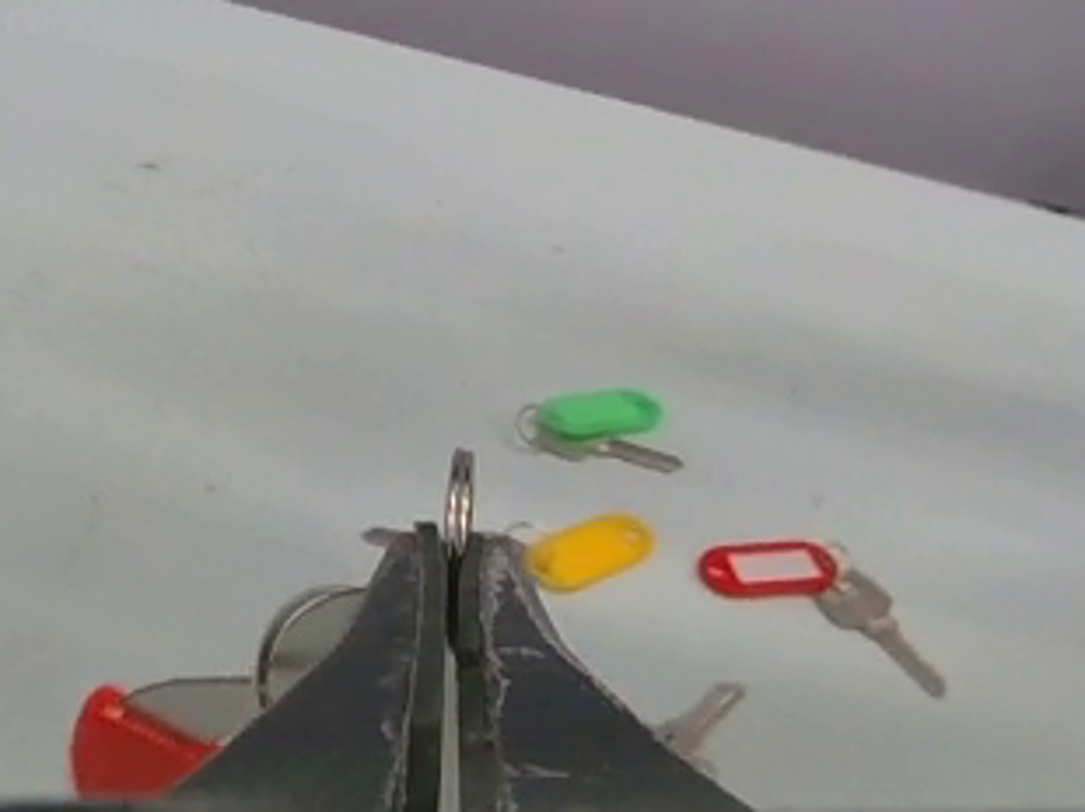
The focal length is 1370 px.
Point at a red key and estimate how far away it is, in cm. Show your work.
Position in the image: (771, 565)
Endpoints: (698, 568), (838, 568)
Size in pixels = 838 - 698 = 140 px
True size ≈ 4.9 cm
Depth = focal length * true size / size in pixels = 1370 * 4.9 / 140 = 48.0 cm
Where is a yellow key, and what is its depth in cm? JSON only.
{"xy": [600, 547], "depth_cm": 45.4}
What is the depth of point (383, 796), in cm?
7.6
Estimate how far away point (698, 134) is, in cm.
69.1
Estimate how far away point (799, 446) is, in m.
0.515
